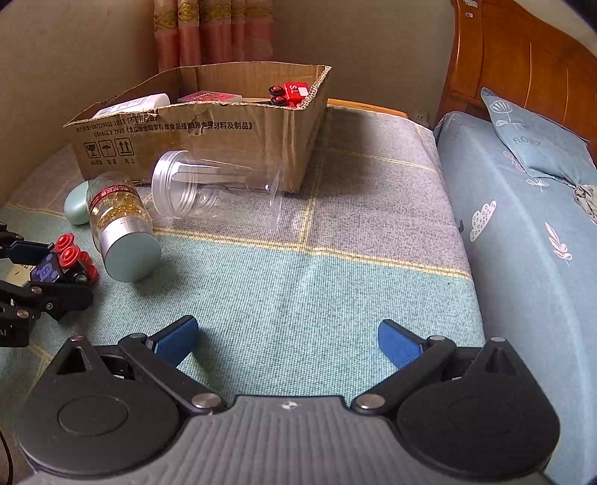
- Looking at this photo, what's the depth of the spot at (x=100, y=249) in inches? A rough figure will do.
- Around 6 inches.
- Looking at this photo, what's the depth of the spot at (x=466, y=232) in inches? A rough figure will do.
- Around 26 inches.
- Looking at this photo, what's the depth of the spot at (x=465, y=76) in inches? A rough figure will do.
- Around 29 inches.
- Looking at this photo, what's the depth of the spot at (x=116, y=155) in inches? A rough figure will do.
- Around 8 inches.
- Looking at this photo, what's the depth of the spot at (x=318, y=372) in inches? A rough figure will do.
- Around 5 inches.
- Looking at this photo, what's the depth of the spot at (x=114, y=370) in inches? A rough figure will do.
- Around 3 inches.
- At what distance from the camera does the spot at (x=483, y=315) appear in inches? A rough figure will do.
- Around 20 inches.
